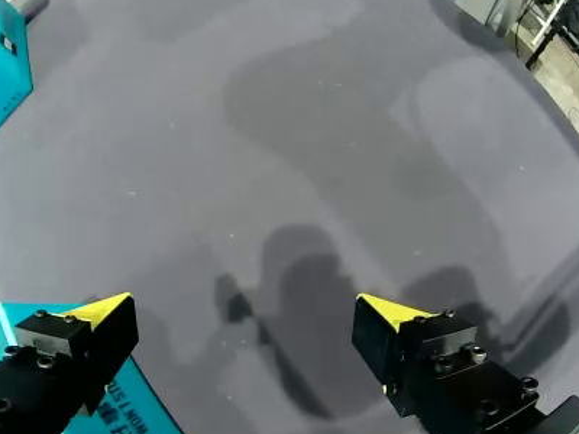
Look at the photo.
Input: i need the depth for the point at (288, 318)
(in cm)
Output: 27.8 cm
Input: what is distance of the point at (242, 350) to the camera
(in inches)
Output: 10.8 in
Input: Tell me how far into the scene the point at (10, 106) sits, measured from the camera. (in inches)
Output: 13.7 in
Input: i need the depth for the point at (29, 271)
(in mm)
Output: 300 mm
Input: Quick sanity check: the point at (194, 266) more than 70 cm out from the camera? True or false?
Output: false
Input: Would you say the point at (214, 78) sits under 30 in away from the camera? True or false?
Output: true
